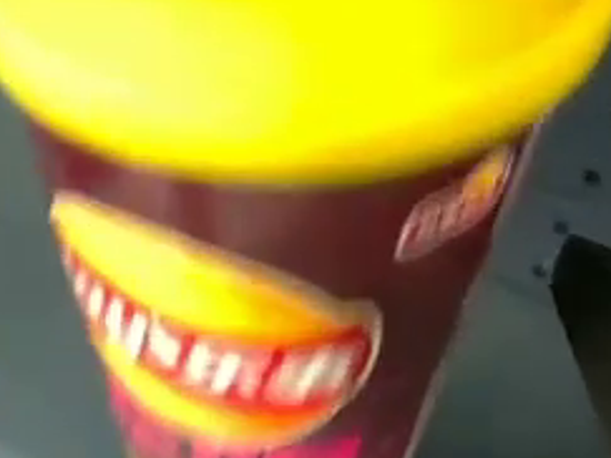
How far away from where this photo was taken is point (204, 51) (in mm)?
67

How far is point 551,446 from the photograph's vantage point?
278 mm

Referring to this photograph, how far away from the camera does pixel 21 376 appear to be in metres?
0.277

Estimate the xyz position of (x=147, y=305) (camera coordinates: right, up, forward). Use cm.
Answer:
(-1.8, -0.9, 9.2)

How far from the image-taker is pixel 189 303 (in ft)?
0.290

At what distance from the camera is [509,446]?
0.907 feet

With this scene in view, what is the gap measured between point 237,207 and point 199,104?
0.038 feet

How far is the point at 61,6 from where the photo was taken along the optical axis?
0.230ft

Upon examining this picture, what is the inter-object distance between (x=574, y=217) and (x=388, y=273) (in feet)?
0.704

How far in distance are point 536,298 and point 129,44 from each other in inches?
10.47

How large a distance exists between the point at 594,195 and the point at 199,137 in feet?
0.764

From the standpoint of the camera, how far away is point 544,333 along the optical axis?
0.999ft

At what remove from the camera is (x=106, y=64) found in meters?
0.067

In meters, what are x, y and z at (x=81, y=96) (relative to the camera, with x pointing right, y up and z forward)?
(-0.019, 0.011, 0.068)

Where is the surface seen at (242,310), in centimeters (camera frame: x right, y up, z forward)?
(-0.7, -0.9, 8.8)

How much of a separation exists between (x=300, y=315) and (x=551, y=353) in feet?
0.749

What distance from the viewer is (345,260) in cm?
8.3
